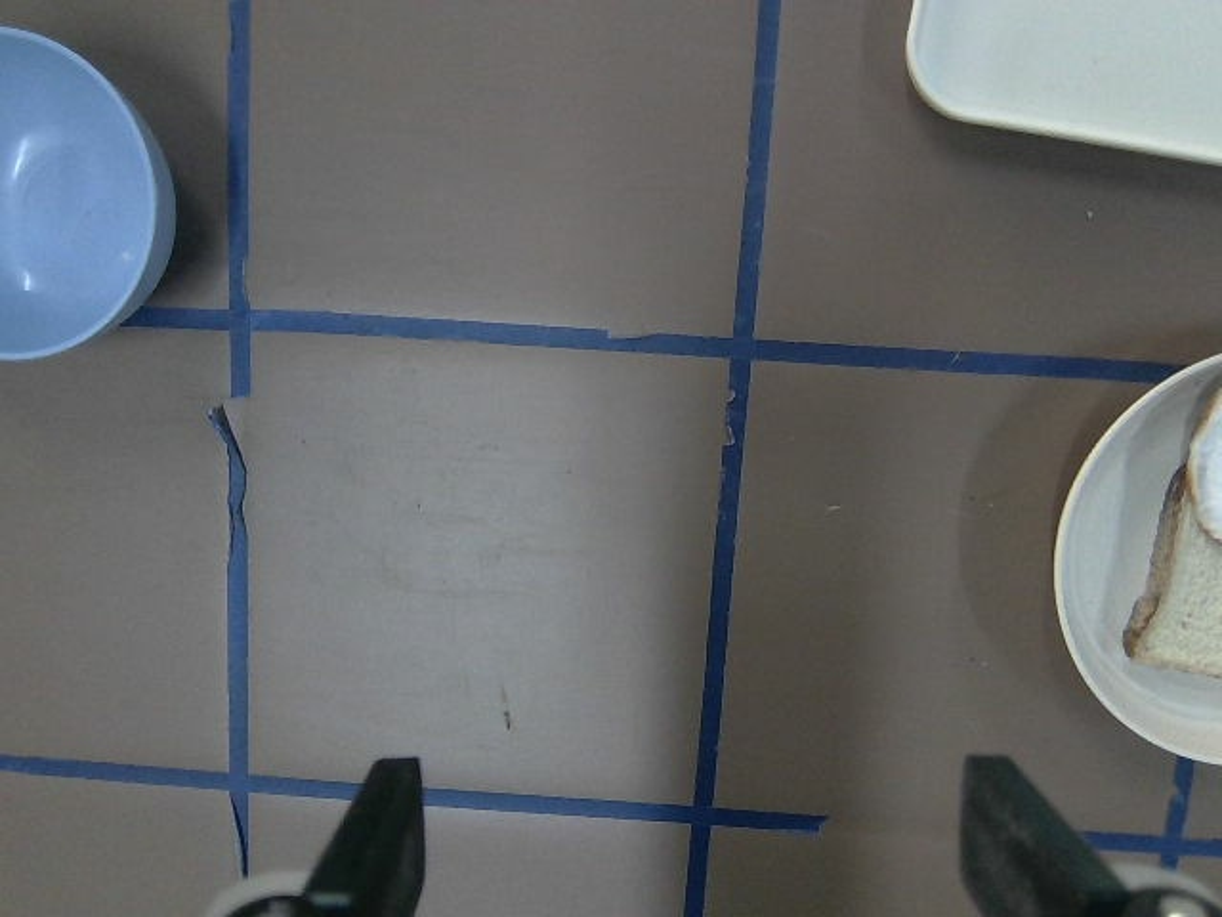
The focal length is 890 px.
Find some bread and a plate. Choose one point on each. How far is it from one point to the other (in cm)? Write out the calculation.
Bread: pixel (1173, 631), depth ≈ 41.5 cm
Plate: pixel (1110, 516), depth ≈ 42.0 cm
Gap across the image ≈ 6.0 cm
Depth gap = 42.0 - 41.5 = 0.5 cm
Distance = √(gap across the image² + depth gap²) = √(6.0² + 0.5²) = 6.0 cm
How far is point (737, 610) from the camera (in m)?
0.44
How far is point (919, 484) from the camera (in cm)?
42.7
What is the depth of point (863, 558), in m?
0.43
